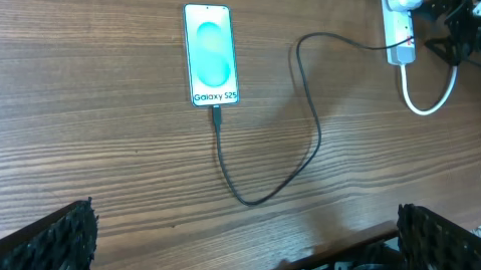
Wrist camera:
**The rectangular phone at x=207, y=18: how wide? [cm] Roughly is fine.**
7 centimetres

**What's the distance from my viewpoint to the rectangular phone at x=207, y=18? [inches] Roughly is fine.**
18 inches

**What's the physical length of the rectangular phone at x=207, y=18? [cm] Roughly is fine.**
14 centimetres

